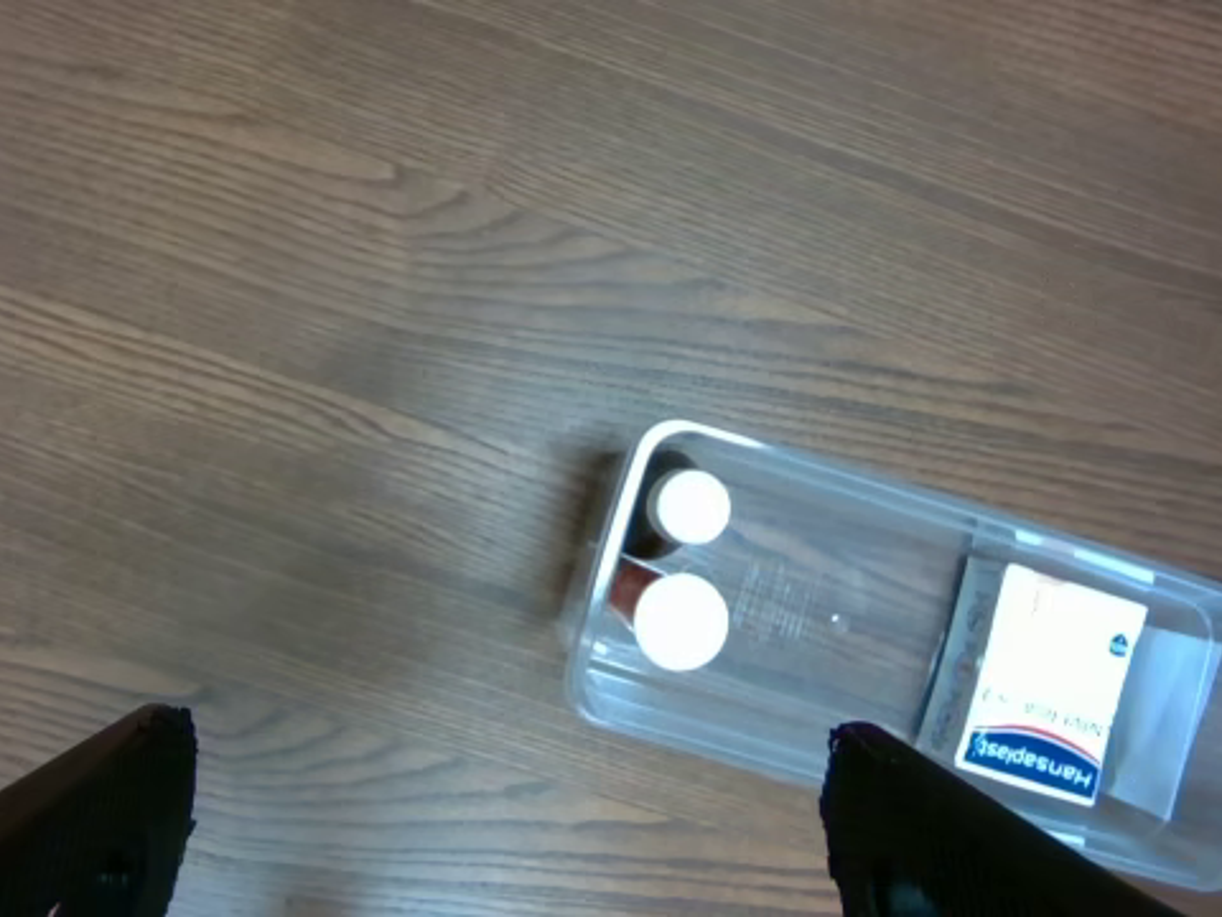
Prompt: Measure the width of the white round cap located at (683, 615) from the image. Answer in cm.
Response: About 3.3 centimetres.

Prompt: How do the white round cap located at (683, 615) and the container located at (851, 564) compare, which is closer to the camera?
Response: The white round cap.

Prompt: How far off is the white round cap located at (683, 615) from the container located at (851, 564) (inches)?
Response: About 7.8 inches.

